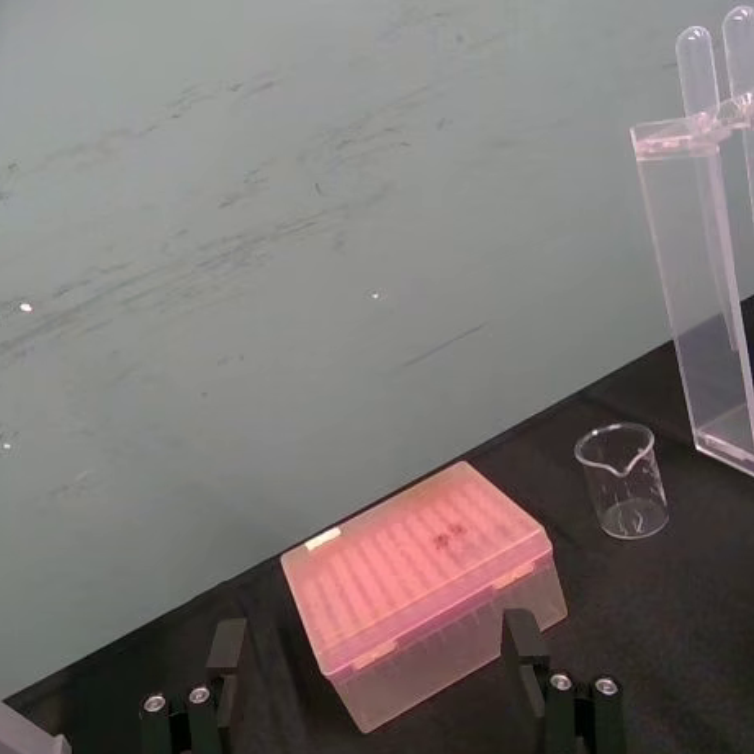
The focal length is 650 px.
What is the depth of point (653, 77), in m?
0.693
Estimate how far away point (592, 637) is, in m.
0.293
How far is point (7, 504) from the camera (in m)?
0.621
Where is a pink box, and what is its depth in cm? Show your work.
Location: (414, 573)
Opposite edges: (313, 650), (544, 527)
Size in pixels = √((544 − 313)² + (650 − 527)²) = 262 px
Actual size ≈ 11.8 cm
Depth = focal length × actual size ÷ size in pixels = 650 × 11.8 ÷ 262 = 29.3 cm
